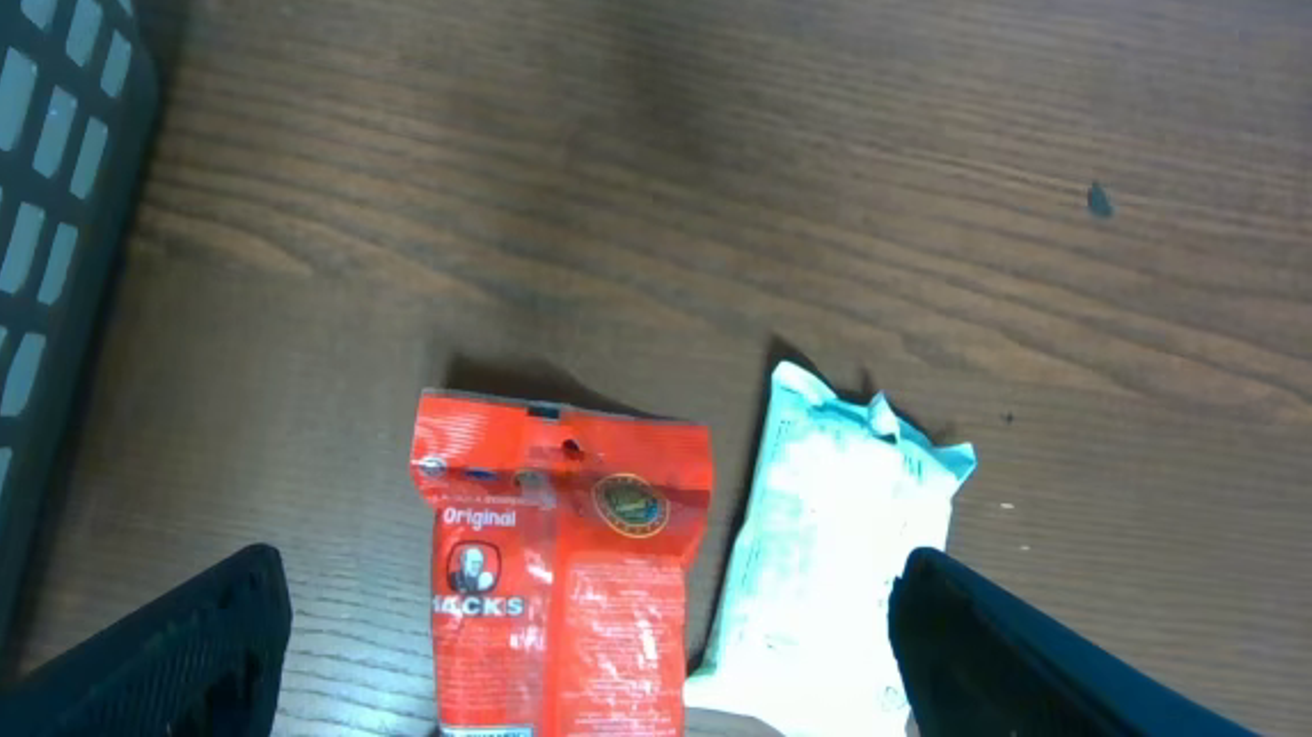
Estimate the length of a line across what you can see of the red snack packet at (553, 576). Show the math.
Real size ≈ 8.7 cm
Edges: (431, 562), (684, 591)
Size in the image = √((684 - 431)² + (591 - 562)²) = 255 px
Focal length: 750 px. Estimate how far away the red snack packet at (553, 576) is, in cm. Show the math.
Depth = focal length × real size / size in the image = 750 × 8.7 / 255 = 25.6 cm
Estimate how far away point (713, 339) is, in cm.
30.2
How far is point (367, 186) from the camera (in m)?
0.300
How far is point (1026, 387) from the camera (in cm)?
31.0
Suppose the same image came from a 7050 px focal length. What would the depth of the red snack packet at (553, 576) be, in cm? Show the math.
Depth = focal length × real size / size in the image = 7050 × 8.7 / 255 = 240.5 cm
